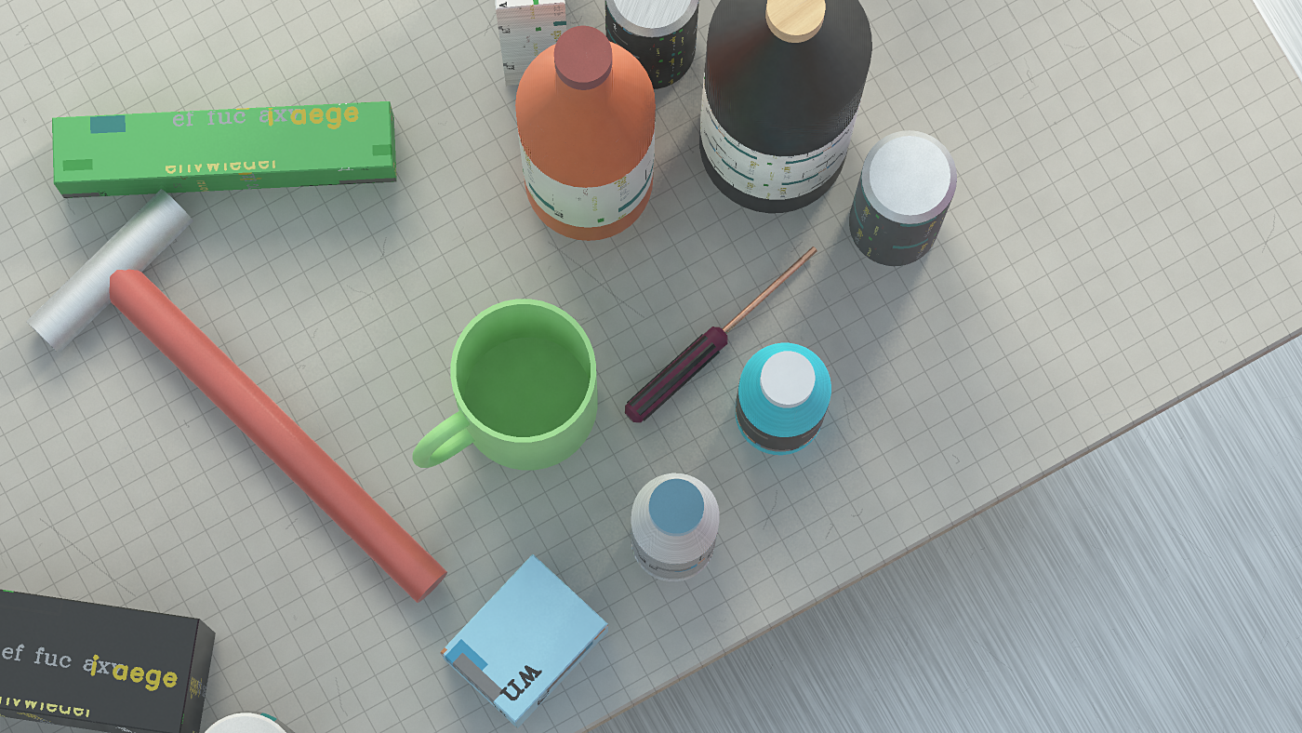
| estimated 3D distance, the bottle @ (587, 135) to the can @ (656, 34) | 12cm |
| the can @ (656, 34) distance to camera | 216cm |
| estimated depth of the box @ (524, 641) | 219cm |
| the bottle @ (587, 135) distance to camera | 207cm |
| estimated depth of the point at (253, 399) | 224cm |
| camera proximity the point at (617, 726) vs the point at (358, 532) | The point at (358, 532) |
